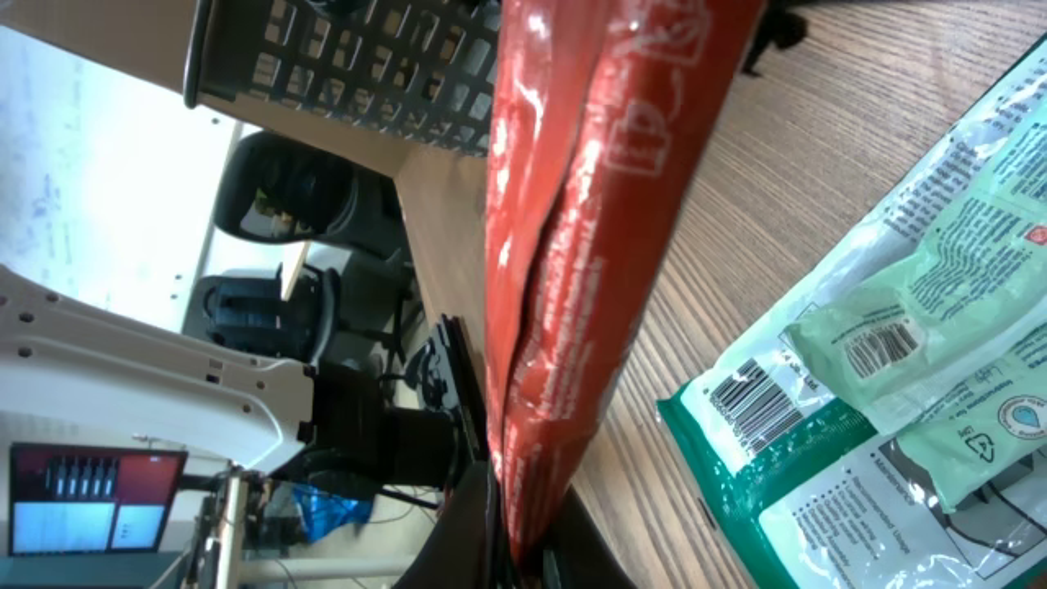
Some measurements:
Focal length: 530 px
Query: Locate the barcode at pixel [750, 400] in 3D relative to the camera. Output x, y, z in inches, where the axes are x right, y down, z forward.
Result: (4.3, 2.0, 9.7)
Query: Hey, could you tell me where the green package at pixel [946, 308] sits relative to the gripper camera? Give me x, y, z in inches, with the axes defined as x right, y down, z forward.
Result: (5.6, 0.2, 6.9)
